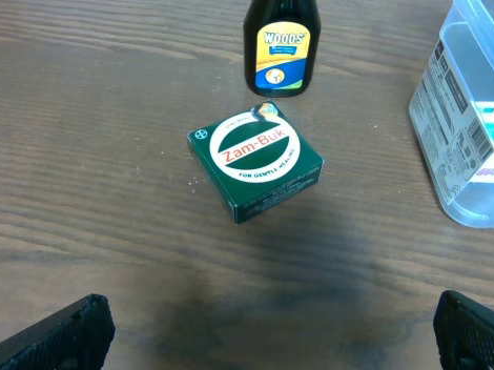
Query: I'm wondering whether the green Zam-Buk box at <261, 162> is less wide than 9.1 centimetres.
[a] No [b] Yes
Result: b
